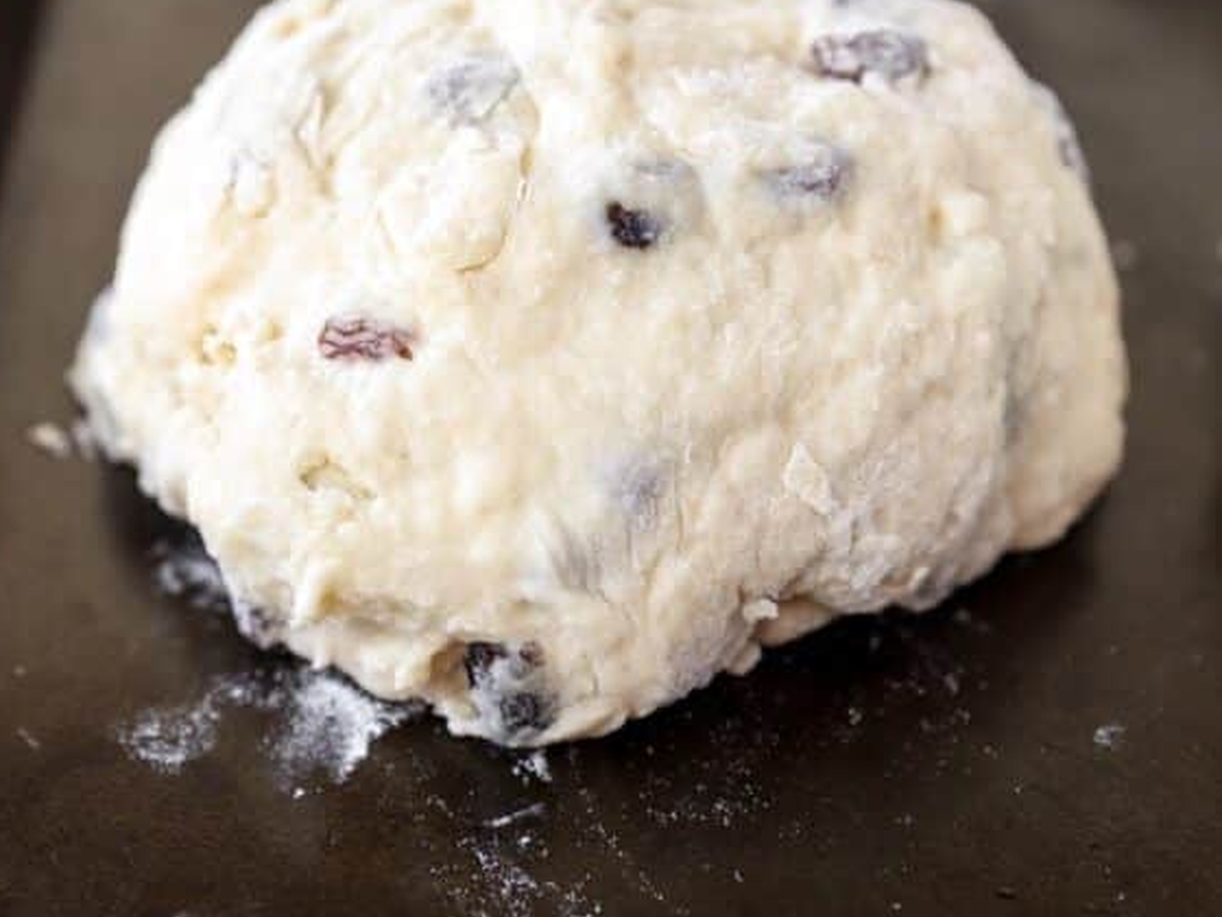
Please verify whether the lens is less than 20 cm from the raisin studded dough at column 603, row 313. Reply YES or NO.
NO.
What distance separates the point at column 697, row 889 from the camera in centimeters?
Around 49.0 cm.
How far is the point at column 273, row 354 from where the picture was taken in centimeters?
Around 50.2 cm.
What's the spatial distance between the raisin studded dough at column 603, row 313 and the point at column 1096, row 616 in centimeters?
Around 9.1 cm.
